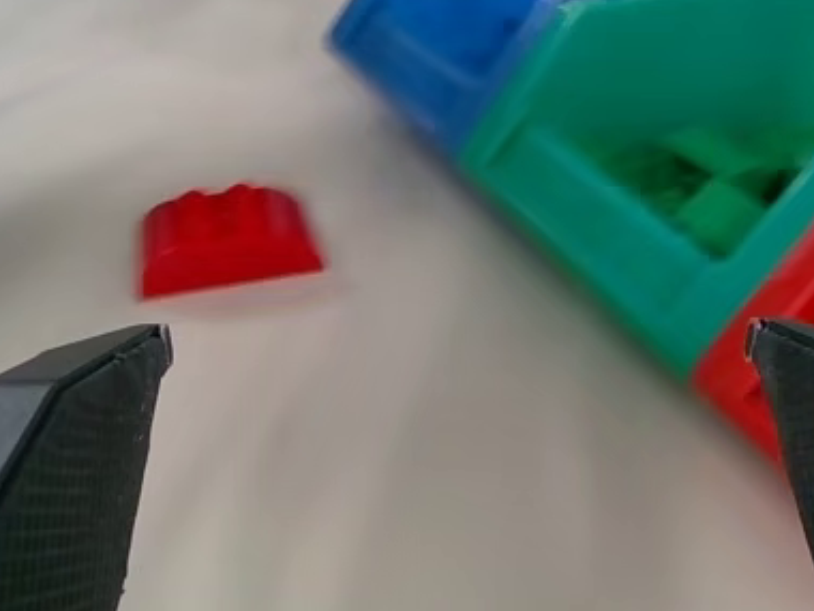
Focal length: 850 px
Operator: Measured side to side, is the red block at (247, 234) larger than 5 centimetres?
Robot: No.
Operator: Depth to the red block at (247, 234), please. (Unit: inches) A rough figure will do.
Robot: 11
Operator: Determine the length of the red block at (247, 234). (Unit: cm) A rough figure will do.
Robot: 5
